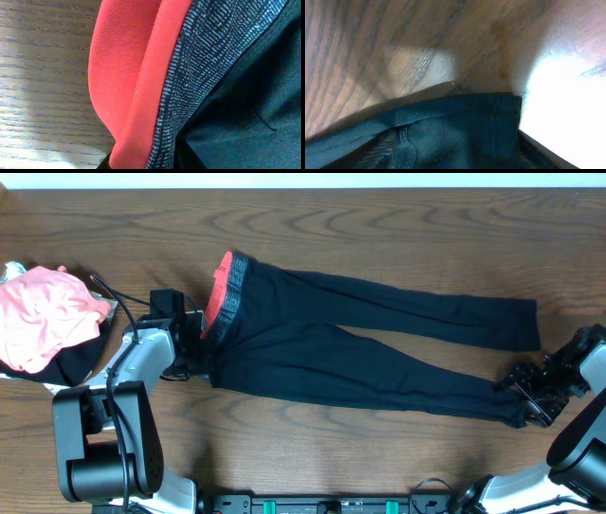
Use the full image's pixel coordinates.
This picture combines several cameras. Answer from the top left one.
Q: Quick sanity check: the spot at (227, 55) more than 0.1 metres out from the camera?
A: nope
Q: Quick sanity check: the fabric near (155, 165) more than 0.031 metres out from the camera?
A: yep
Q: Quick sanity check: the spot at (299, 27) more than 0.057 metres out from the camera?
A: yep
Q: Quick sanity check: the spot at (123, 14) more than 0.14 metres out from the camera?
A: nope
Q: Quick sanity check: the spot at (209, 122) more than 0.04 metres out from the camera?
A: yep
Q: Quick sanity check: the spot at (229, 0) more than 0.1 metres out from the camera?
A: nope
